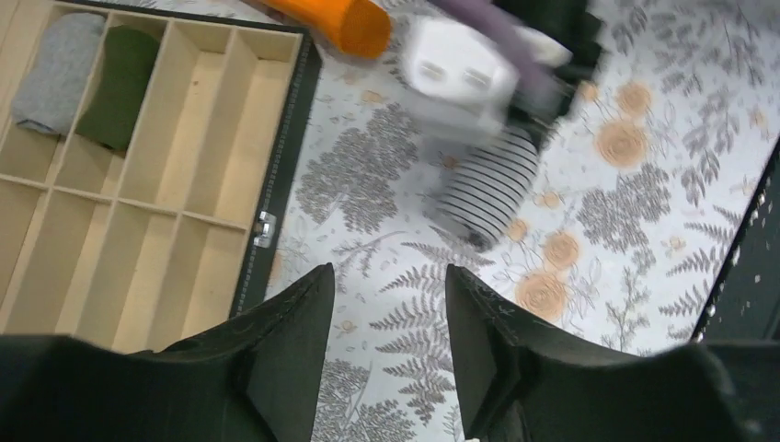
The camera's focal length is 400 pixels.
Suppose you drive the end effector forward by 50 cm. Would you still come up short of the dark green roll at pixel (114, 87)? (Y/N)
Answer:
N
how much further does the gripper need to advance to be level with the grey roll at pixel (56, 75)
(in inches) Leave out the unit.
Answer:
8.8
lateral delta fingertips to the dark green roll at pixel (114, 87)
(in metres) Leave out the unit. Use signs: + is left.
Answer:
0.230
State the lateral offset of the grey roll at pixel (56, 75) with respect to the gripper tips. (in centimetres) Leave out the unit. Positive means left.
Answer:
27.8
